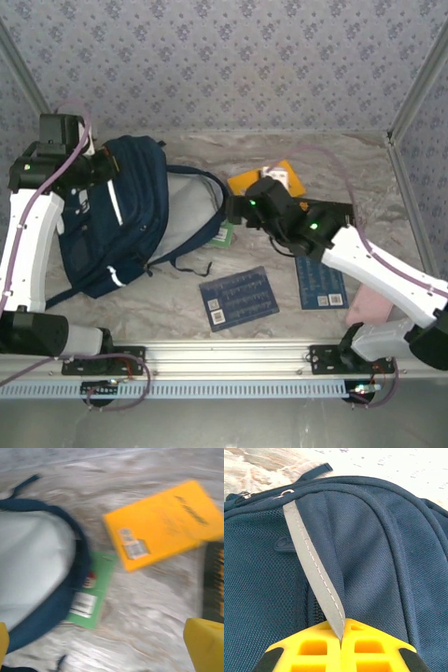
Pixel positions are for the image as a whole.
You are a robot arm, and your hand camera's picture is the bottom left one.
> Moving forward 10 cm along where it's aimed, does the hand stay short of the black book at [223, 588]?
yes
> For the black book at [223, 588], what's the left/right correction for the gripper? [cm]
21.0 cm right.
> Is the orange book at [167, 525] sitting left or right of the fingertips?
My answer: right.
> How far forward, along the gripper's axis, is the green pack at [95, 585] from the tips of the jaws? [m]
0.235 m from the fingertips.
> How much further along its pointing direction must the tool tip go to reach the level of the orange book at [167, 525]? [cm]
The orange book at [167, 525] is 28.7 cm ahead.
